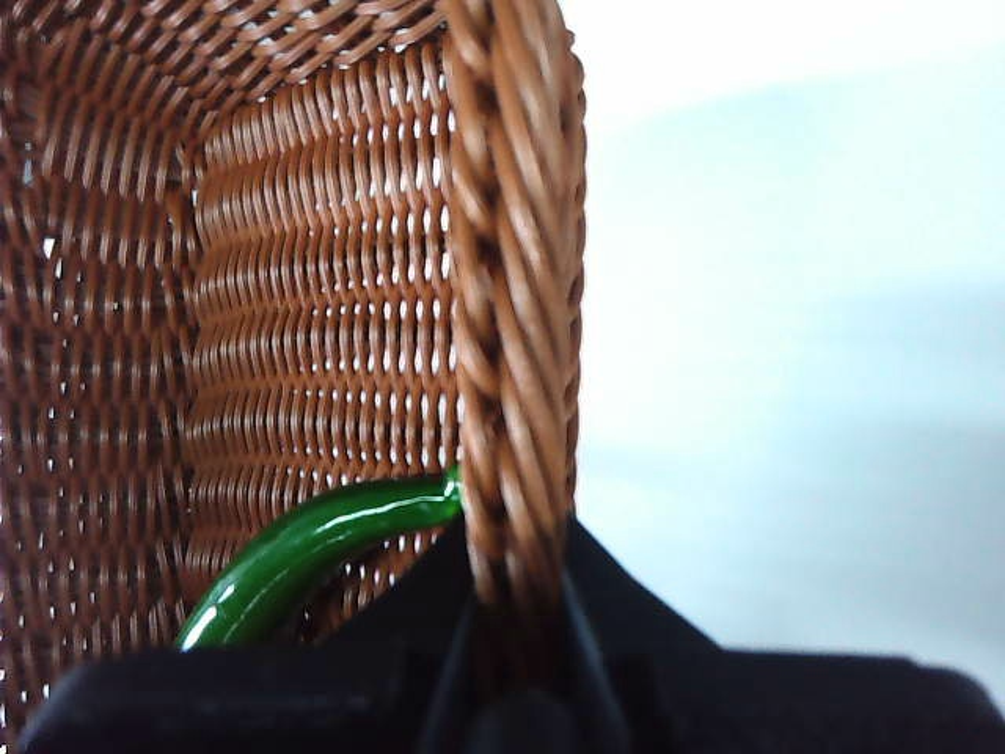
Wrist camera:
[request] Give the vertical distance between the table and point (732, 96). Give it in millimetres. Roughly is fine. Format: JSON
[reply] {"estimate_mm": 0}
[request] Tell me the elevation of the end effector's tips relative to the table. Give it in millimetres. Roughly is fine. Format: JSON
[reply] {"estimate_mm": 172}
